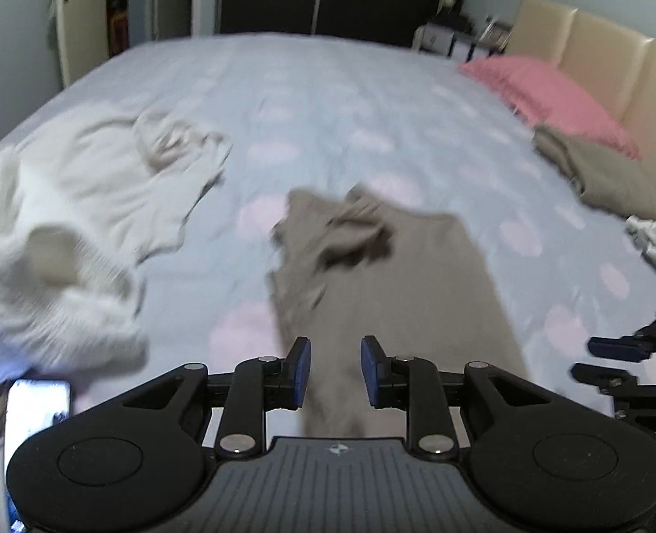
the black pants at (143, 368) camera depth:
Not found.
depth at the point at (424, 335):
11 inches.
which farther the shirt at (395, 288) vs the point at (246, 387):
The shirt at (395, 288).
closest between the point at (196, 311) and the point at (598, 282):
The point at (196, 311).
